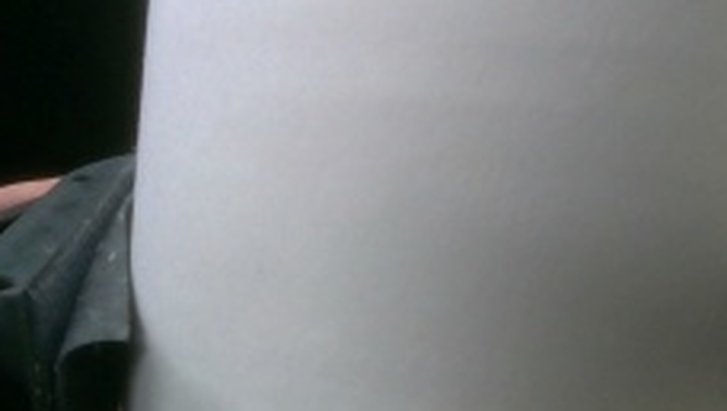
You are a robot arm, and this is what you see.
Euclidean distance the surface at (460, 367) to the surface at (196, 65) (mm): 35
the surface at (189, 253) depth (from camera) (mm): 66
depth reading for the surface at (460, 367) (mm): 61
